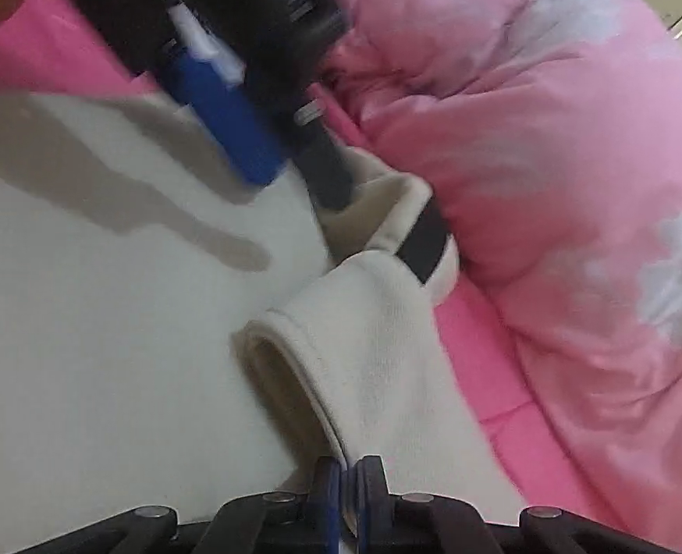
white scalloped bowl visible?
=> Nope.
Compute the depth of the heaped pink quilt at 573,171 in camera coordinates. I need it in millimeters. Use a full sentence.
=> From where the picture was taken, the heaped pink quilt at 573,171 is about 297 mm away.
Please report the distance between the lens and pixel 591,259. I need it in millimeters. Tell me briefly.
=> Pixel 591,259 is at a depth of 297 mm.
